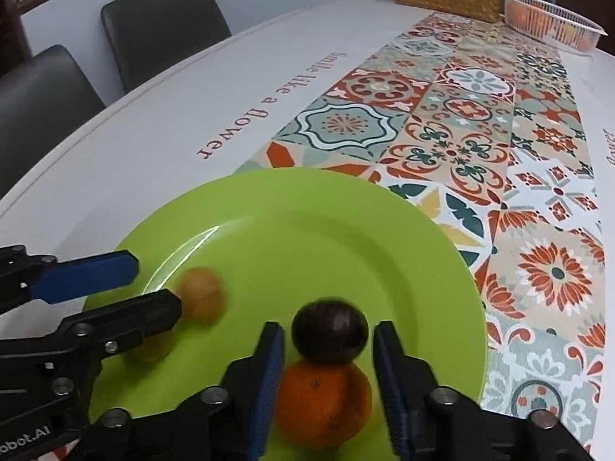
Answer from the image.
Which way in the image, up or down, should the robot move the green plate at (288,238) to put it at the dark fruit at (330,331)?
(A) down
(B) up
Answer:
(A)
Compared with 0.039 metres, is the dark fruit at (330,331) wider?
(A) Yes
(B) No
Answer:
(B)
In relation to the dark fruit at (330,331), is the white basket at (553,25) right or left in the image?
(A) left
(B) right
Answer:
(B)
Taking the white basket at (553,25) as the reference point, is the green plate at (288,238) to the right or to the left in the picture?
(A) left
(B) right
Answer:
(A)
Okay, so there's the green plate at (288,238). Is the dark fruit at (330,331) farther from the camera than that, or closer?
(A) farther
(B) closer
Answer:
(B)
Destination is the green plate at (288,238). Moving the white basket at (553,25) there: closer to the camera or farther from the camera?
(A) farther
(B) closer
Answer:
(B)
